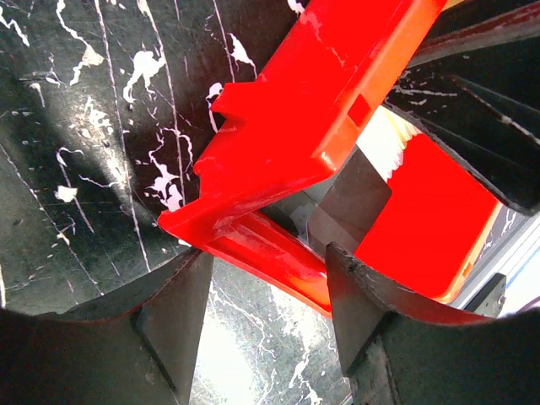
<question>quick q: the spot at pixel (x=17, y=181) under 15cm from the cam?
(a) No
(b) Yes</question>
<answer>(b)</answer>
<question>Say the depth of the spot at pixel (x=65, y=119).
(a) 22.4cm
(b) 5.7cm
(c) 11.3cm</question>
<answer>(c)</answer>
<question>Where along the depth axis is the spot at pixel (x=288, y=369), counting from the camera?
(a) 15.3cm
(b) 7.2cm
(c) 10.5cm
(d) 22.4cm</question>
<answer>(d)</answer>
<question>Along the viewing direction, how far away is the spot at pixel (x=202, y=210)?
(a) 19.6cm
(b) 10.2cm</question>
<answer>(b)</answer>
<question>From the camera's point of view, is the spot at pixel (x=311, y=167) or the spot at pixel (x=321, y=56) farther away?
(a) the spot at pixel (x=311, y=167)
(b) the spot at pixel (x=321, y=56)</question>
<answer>(b)</answer>
